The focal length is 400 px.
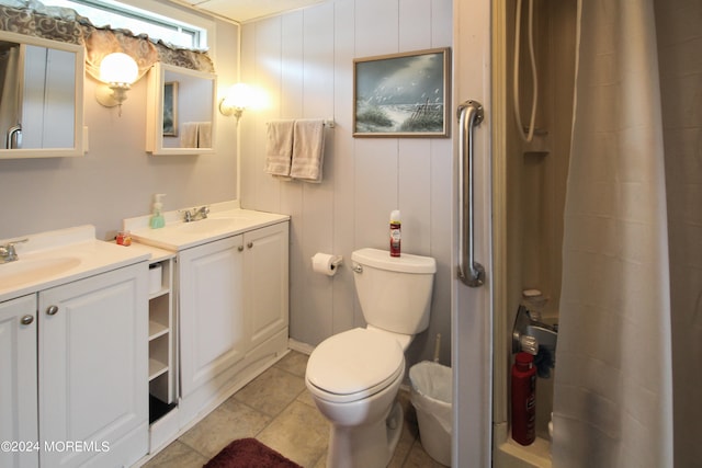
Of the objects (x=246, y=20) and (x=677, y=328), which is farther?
(x=246, y=20)

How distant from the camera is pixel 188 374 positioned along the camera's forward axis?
1903 millimetres

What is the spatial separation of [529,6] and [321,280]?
1.75 m

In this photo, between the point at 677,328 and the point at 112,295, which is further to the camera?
the point at 112,295

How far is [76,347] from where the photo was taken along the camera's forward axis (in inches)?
56.3

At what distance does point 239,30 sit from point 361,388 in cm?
235

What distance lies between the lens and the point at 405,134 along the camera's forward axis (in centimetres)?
204

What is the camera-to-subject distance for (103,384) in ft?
5.02

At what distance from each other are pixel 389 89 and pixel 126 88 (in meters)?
1.30

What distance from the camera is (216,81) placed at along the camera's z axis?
7.72 ft

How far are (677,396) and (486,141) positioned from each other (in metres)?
0.75

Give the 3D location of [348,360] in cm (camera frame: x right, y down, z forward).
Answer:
(-1, 51, 160)

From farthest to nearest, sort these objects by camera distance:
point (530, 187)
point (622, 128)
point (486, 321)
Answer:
point (530, 187) → point (486, 321) → point (622, 128)

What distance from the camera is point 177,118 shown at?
2.18 metres

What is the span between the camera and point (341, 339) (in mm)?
1771

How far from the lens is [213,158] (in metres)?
2.53

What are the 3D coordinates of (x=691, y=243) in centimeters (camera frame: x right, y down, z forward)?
(76, 2, 88)

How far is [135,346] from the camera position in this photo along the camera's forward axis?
5.38 feet

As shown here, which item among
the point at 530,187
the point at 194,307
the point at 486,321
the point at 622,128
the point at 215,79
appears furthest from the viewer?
the point at 215,79

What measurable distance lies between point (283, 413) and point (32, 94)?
1802 mm

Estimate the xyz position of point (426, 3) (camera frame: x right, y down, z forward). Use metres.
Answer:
(0.37, -1.12, 1.93)

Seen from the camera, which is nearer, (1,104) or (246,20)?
(1,104)

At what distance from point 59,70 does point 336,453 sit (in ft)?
6.39
